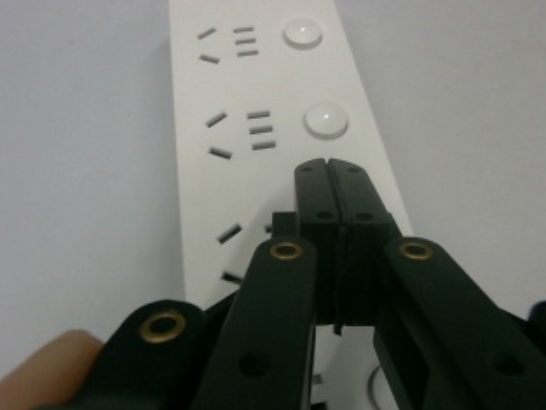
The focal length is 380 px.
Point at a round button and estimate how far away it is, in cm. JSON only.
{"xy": [304, 35], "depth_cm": 14.6}
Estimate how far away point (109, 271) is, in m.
0.138
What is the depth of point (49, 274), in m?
0.137
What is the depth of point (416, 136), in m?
0.165
